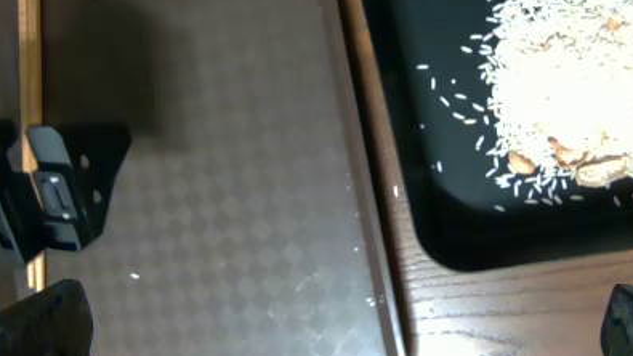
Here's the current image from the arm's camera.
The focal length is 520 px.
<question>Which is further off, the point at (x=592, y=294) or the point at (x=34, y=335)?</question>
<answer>the point at (x=592, y=294)</answer>
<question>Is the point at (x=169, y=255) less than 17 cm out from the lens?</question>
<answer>no</answer>
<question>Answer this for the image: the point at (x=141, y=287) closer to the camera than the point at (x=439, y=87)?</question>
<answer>no</answer>
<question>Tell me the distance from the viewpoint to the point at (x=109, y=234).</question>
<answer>37.3 cm</answer>
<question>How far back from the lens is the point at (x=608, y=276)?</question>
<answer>27.3 cm</answer>
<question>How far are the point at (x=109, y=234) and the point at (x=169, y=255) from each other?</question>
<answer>4.9 cm</answer>
